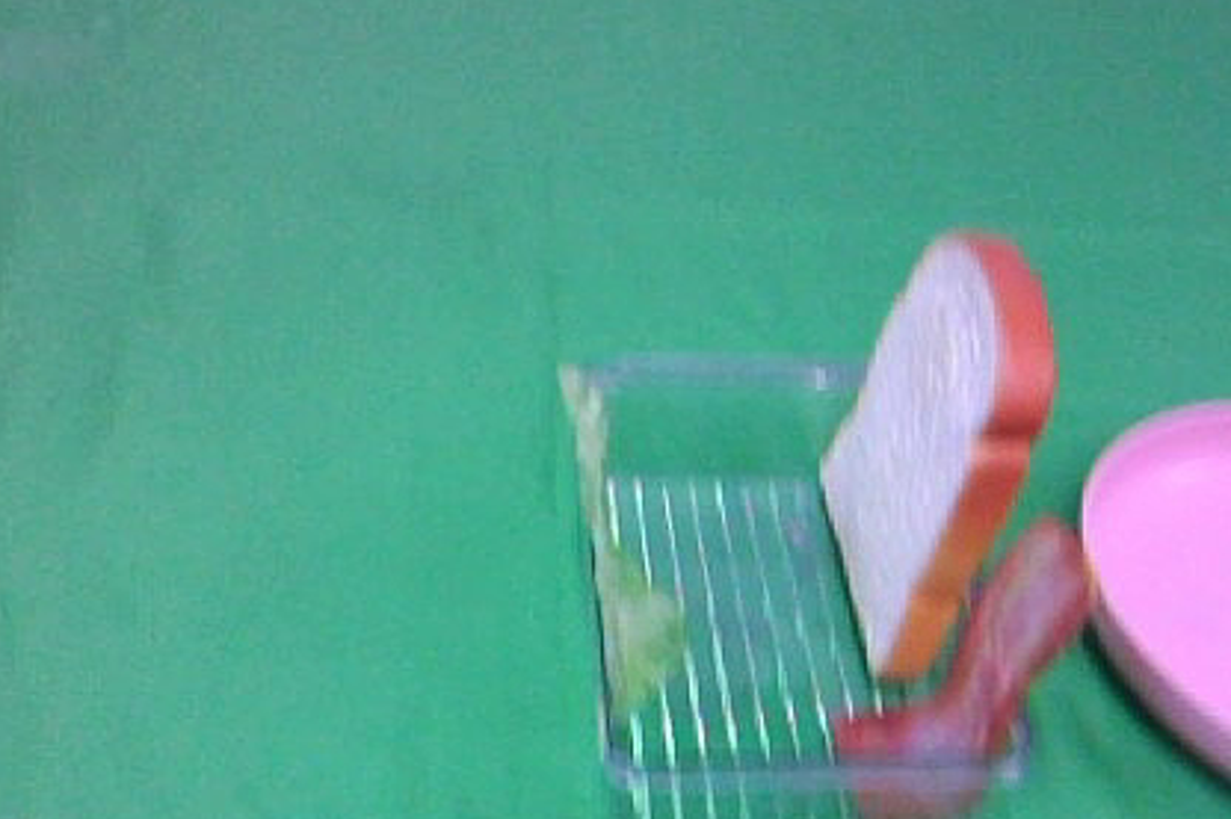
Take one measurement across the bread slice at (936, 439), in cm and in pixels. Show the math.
True span ≈ 14.3 cm
Endpoints: (856, 617), (1020, 256)
Span in the image = √((1020 − 856)² + (617 − 256)²) = 397 px
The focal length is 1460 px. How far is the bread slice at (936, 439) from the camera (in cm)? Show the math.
Depth = focal length × true span / span in the image = 1460 × 14.3 / 397 = 52.6 cm
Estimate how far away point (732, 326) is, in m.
0.680
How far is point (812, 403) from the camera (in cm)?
60.1
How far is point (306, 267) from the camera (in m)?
0.684
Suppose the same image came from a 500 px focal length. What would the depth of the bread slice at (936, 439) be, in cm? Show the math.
Depth = focal length × true span / span in the image = 500 × 14.3 / 397 = 18.0 cm
